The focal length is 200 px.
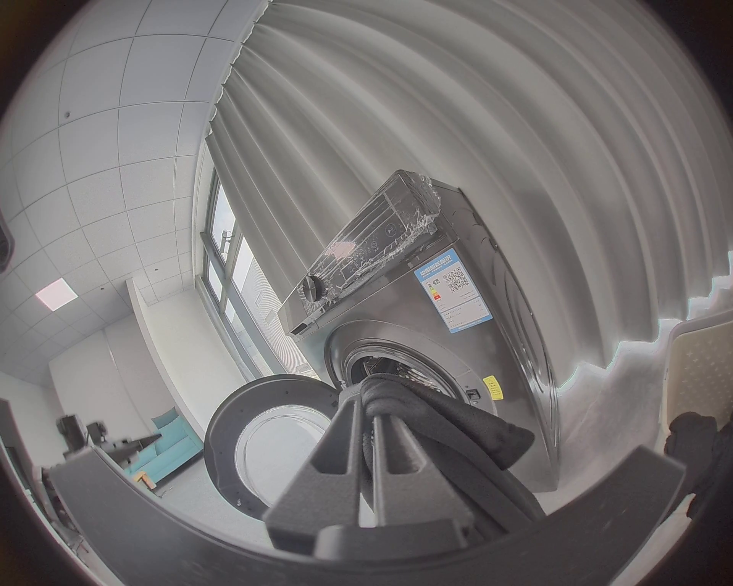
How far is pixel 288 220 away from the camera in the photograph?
101.0 cm

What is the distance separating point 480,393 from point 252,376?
3924 mm

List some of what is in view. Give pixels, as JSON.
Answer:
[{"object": "basket", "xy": [699, 365]}]

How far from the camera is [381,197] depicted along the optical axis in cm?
26.7

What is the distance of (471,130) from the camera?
0.467 meters

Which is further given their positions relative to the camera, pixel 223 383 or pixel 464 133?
pixel 223 383

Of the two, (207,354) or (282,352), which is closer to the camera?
(282,352)

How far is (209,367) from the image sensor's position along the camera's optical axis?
286.6 centimetres

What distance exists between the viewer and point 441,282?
0.260m

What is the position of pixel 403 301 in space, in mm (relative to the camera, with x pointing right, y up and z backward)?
(58, -14, -310)

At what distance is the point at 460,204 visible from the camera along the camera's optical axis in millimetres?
395

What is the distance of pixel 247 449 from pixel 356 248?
0.541m

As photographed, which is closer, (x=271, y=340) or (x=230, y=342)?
(x=271, y=340)

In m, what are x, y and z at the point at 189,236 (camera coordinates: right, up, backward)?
(-2.652, 0.839, -2.269)

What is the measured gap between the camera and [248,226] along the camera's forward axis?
123.3cm

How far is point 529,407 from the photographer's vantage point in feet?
0.777

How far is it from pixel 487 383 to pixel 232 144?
1931 millimetres

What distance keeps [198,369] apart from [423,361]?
4.106 m
